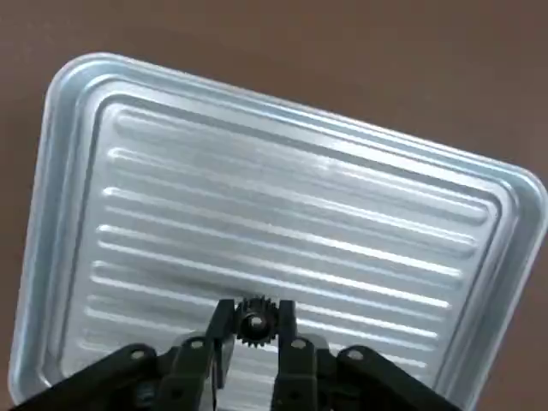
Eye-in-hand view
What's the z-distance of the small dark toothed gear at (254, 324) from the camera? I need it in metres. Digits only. 0.149
